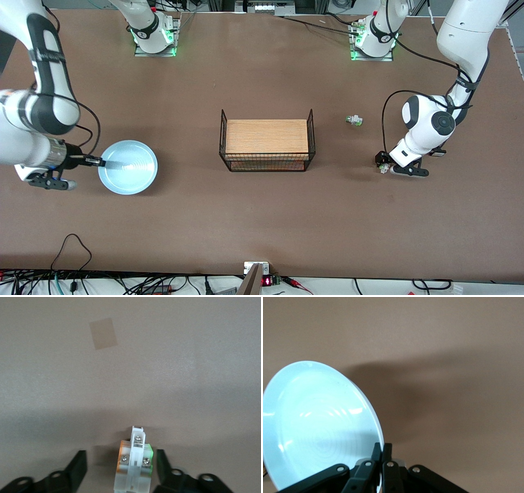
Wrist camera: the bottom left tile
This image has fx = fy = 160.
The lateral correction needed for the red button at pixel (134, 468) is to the right.
